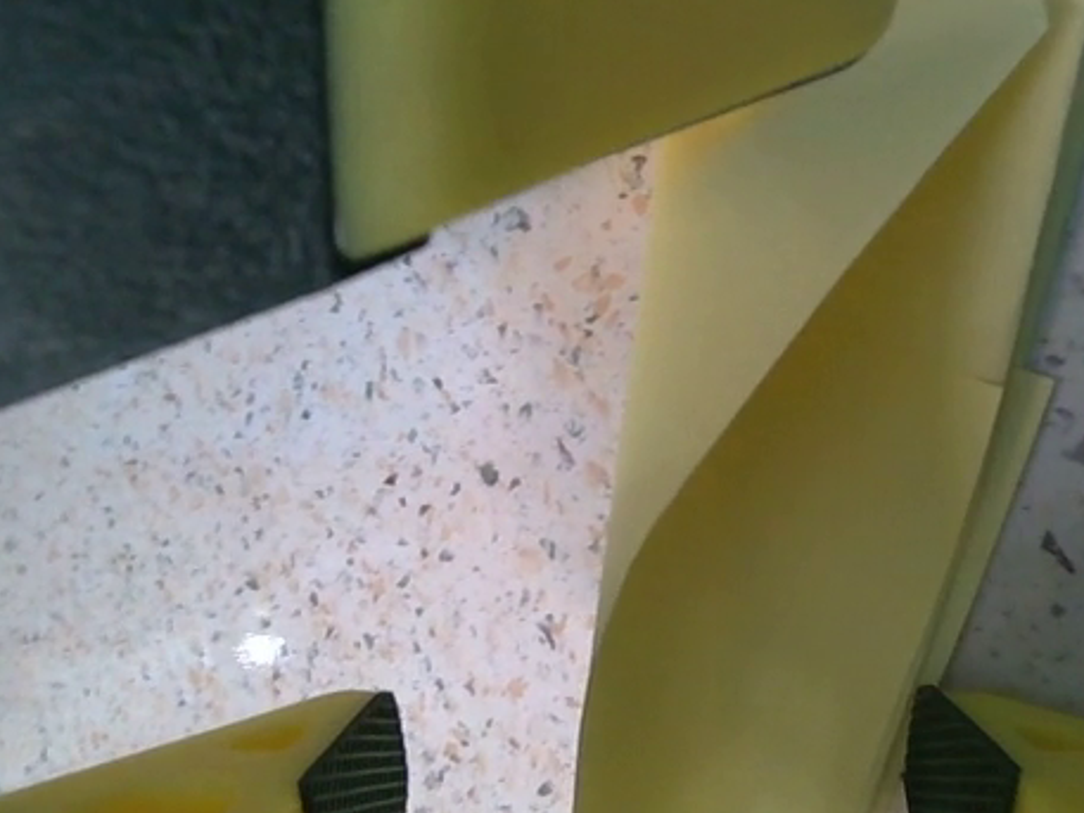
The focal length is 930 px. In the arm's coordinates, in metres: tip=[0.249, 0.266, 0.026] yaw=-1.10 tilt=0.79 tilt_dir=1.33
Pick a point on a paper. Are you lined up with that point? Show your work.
Paper: pixel (833, 420)
Going straight down, the gripper lands at: (738, 701)
Gap right in the image ≈ 0.012 m
Gap up in the image ≈ 0.031 m
Image right, in the arm's axes = (cos(yaw), sin(yaw)) = (cos(-1.10), sin(-1.10)) = (0.454, -0.891)
Image up, in the arm's axes = (-sin(yaw), cos(yaw)) = (0.891, 0.454)
Move = gap right * image right + gap up * image up = 0.012 * (0.454, -0.891) + 0.031 * (0.891, 0.454) = (0.033, 0.003) m
Target = tip + move = (0.249, 0.266) + (0.033, 0.003) = (0.282, 0.269) m
Length of the move = sqrt(0.033^2 + 0.003^2) = 0.033 m
Lined up (within 0.02 m)? 0.033 >= 0.02, so no
